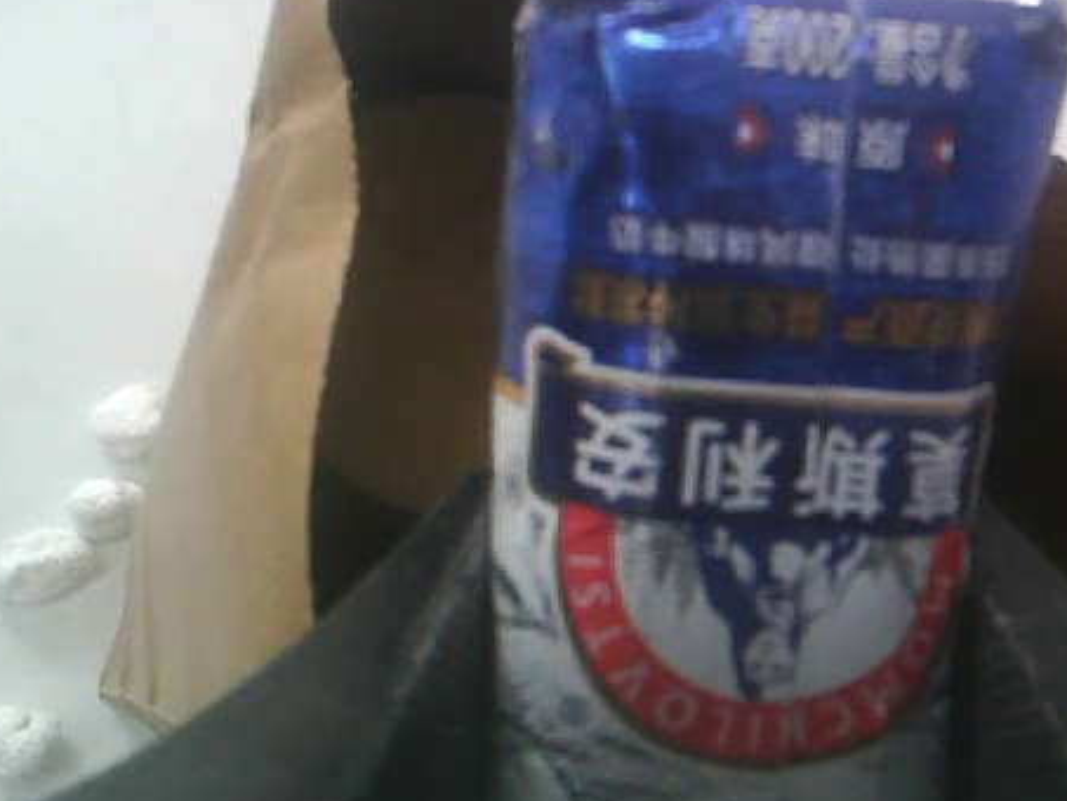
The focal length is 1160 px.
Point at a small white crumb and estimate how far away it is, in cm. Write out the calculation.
Position in the image: (45, 564)
Opposite edges: (30, 534), (52, 599)
Apparent span = √((52 − 30)² + (599 − 534)²) = 69 px
Physical span ≈ 1.9 cm
Distance from the camera = focal length × physical span ÷ apparent span = 1160 × 1.9 ÷ 69 = 31.9 cm
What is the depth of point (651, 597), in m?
0.079
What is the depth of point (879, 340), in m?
0.079
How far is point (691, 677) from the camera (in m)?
0.078
